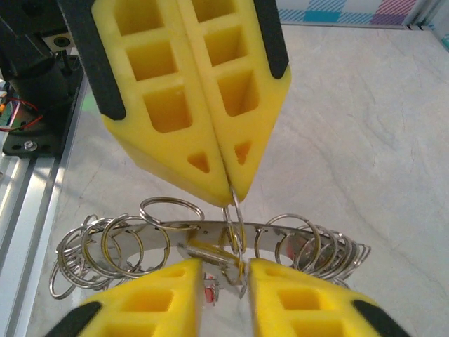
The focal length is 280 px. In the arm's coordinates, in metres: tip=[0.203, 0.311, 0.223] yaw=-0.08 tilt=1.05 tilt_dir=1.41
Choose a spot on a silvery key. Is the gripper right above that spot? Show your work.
Silvery key: at (210, 254)
Spot straight below the gripper: (221, 280)
Offset right in the picture ≈ -0.005 m
Offset up in the picture ≈ 0.009 m
Picture right, in the arm's axes = (cos(yaw), sin(yaw)) = (cos(-0.08), sin(-0.08)) = (0.997, -0.080)
Picture up, in the arm's axes = (-sin(yaw), cos(yaw)) = (0.080, 0.997)
Move = offset right * picture right + offset up * picture up = -0.005 * (0.997, -0.080) + 0.009 * (0.080, 0.997) = (-0.004, 0.009) m
New position = tip + move = (0.203, 0.311) + (-0.004, 0.009) = (0.199, 0.320) m
Length of the move = sqrt((-0.004)^2 + 0.009^2) = 0.010 m
Lined up (within 0.02 m)? 0.010 < 0.02, so yes
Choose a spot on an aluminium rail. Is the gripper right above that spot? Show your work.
Aluminium rail: at (28, 189)
Spot straight below the gripper: (221, 280)
Offset right in the picture ≈ -0.208 m
Offset up in the picture ≈ 0.139 m
Picture right, in the arm's axes = (cos(yaw), sin(yaw)) = (cos(-0.08), sin(-0.08)) = (0.997, -0.080)
Picture up, in the arm's axes = (-sin(yaw), cos(yaw)) = (0.080, 0.997)
Move = offset right * picture right + offset up * picture up = -0.208 * (0.997, -0.080) + 0.139 * (0.080, 0.997) = (-0.196, 0.155) m
New position = tip + move = (0.203, 0.311) + (-0.196, 0.155) = (0.007, 0.466) m
Length of the move = sqrt((-0.196)^2 + 0.155^2) = 0.250 m
Lined up (within 0.02 m)? 0.250 >= 0.02, so no
